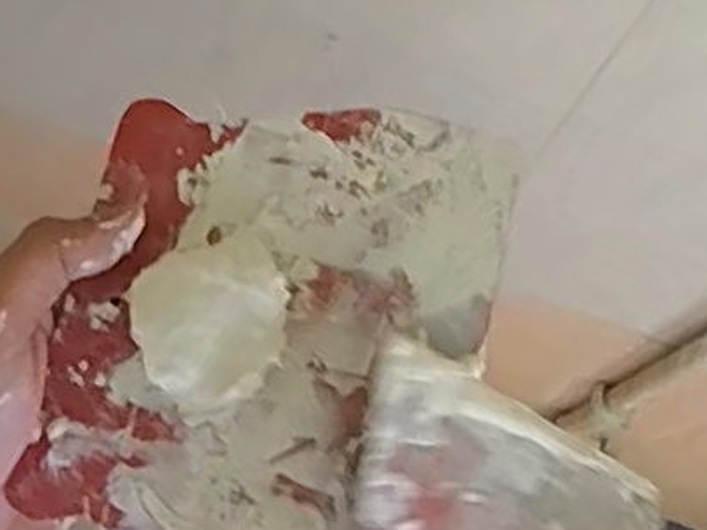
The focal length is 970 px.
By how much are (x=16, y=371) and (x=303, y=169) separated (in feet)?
0.370

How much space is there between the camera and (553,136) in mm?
554

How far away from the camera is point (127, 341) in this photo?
11.58 inches

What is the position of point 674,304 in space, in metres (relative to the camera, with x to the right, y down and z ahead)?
(0.227, 0.028, 0.718)

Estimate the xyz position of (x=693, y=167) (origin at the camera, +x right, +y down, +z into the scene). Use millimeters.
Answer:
(182, -52, 544)

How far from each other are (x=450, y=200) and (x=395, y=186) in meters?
0.019

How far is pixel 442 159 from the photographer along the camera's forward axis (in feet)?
1.080

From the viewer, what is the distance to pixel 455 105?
557 millimetres

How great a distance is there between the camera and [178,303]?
289 mm

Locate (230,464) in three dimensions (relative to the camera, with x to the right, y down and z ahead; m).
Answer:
(-0.037, 0.060, 0.289)

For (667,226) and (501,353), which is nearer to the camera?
(667,226)

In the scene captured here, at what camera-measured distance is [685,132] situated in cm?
51.4

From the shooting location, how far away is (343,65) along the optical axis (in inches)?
21.92

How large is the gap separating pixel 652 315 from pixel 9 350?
571mm

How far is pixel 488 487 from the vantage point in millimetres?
308

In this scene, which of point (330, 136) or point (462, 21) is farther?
point (462, 21)

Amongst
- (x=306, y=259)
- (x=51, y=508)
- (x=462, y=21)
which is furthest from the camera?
(x=462, y=21)

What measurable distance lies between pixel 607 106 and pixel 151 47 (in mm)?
309

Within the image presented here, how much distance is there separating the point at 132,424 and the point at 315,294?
0.070 metres

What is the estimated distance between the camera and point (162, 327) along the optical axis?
286 mm

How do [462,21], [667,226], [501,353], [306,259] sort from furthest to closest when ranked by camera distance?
[501,353], [667,226], [462,21], [306,259]

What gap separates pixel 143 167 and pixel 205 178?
0.021m

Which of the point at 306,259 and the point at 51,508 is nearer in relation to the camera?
the point at 51,508
